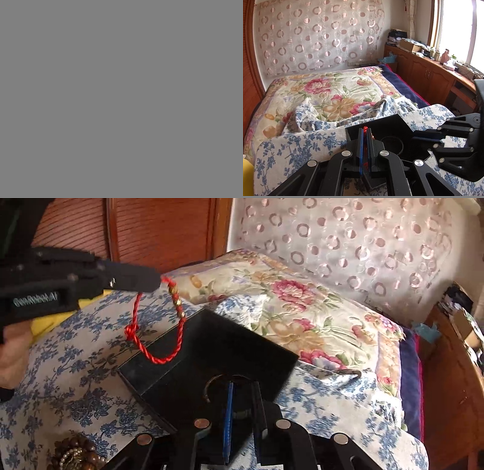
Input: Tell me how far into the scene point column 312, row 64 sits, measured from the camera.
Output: 174 centimeters.
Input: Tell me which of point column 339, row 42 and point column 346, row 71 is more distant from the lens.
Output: Point column 339, row 42.
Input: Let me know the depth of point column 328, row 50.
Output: 174 centimeters.
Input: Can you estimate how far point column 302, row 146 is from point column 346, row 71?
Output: 114 centimeters.
